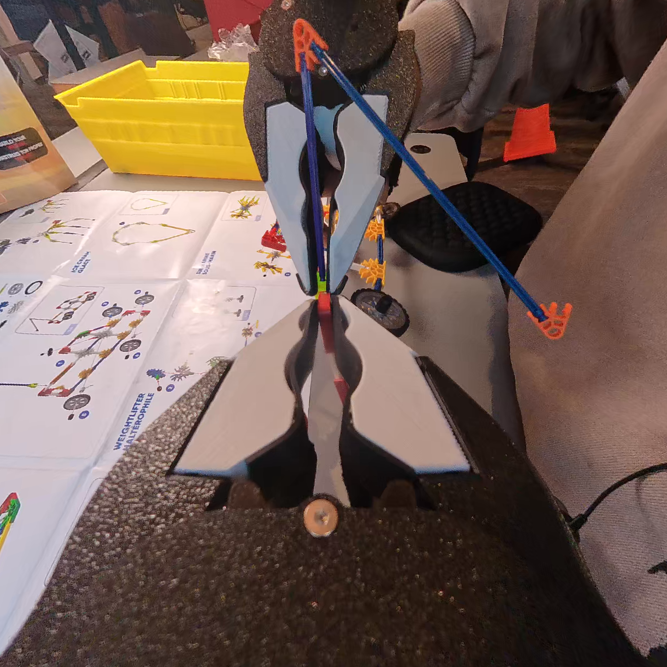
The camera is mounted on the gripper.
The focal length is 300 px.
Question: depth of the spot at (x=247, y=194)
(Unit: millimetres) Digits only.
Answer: 423

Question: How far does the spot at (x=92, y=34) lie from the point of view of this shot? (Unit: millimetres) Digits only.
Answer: 2364

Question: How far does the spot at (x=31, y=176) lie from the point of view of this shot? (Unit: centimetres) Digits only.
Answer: 39.9

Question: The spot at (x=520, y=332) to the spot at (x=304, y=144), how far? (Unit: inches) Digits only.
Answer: 8.0

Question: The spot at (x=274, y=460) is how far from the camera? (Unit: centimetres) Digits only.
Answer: 6.8

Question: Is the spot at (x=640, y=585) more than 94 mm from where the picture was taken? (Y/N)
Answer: Y

